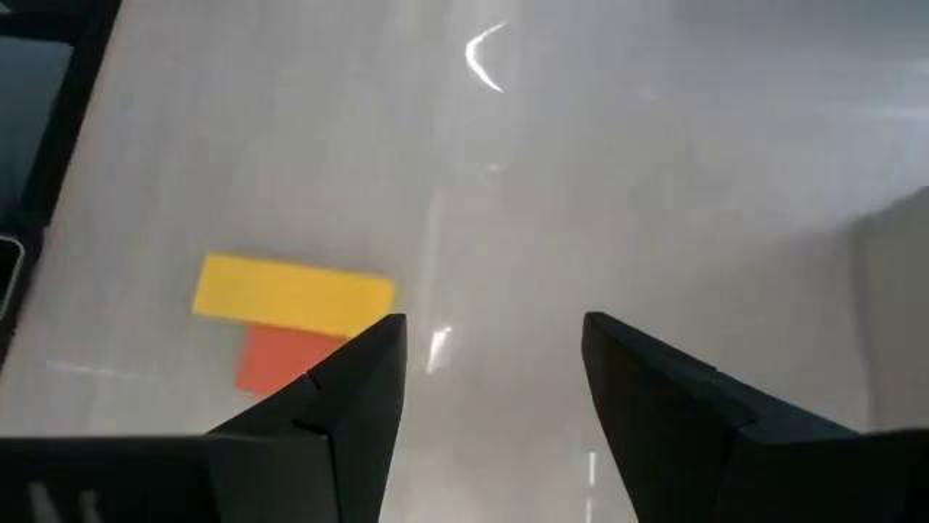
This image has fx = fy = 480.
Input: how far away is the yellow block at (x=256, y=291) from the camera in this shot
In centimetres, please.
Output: Roughly 21.3 cm from the viewpoint.
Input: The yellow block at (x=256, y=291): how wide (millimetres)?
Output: The yellow block at (x=256, y=291): about 27 mm.
